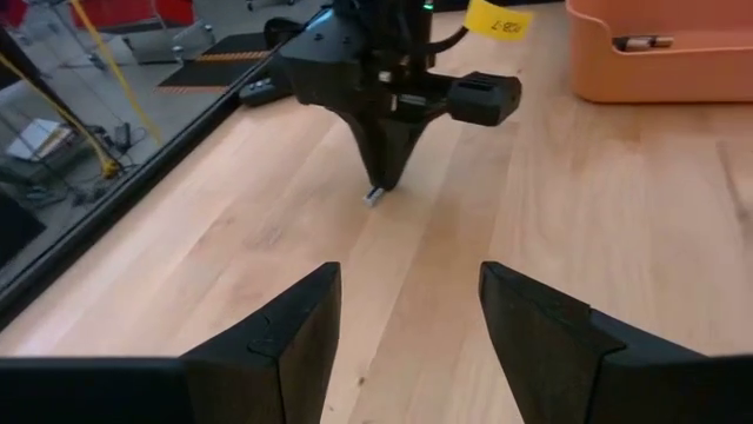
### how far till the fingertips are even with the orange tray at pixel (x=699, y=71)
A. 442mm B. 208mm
B

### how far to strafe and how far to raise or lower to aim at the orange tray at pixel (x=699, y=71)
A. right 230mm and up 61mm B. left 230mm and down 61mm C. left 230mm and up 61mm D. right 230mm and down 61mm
A

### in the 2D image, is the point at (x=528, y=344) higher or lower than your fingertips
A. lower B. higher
A

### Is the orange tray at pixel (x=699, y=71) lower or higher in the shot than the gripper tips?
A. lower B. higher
B

